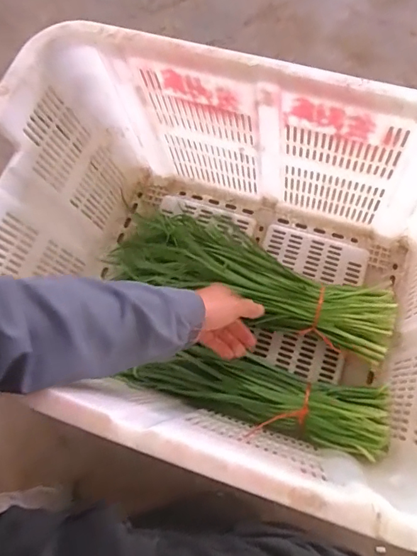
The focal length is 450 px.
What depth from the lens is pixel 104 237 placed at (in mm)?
875

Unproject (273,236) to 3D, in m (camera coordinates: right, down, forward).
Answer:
(0.130, -0.086, 0.855)

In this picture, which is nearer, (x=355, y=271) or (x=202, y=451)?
(x=202, y=451)

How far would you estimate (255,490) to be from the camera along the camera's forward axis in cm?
42.6

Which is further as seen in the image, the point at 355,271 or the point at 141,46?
the point at 355,271

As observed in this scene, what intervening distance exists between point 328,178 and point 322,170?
25mm

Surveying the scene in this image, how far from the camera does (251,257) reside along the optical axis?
30.32 inches

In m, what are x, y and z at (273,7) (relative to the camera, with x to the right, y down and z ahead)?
(0.161, -0.668, 1.015)

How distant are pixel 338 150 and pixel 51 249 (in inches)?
19.23

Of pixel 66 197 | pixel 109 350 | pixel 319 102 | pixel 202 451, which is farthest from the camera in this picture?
pixel 66 197

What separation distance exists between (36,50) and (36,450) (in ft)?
2.099

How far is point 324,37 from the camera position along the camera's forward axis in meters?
0.991

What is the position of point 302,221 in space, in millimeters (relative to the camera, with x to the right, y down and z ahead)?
(187, -117, 853)

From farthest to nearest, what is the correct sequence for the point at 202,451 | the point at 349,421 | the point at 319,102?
the point at 349,421, the point at 319,102, the point at 202,451

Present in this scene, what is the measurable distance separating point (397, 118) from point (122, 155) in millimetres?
519

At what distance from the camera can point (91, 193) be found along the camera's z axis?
0.814 meters

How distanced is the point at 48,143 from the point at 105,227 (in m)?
0.227

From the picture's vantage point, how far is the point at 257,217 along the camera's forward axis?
0.876 meters

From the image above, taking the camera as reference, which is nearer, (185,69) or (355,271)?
(185,69)

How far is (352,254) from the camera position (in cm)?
82.4

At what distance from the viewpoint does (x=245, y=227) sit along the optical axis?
85.2cm

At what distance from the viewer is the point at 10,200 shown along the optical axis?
0.646m

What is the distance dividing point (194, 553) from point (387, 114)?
511mm
